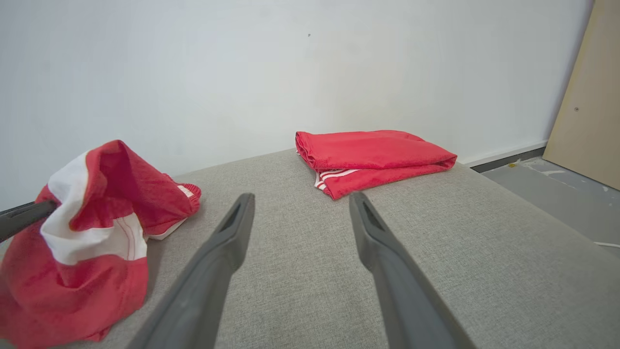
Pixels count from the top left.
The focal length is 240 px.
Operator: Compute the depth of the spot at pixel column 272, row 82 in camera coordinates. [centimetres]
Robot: 58.6 cm
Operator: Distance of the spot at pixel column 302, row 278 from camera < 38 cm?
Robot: Yep
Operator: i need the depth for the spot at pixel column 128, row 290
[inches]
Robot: 7.7 in
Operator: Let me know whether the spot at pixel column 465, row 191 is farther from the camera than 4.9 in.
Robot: Yep
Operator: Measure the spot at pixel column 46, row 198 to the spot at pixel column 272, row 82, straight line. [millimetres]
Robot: 489 mm
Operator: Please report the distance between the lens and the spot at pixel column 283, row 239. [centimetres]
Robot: 25.2 cm
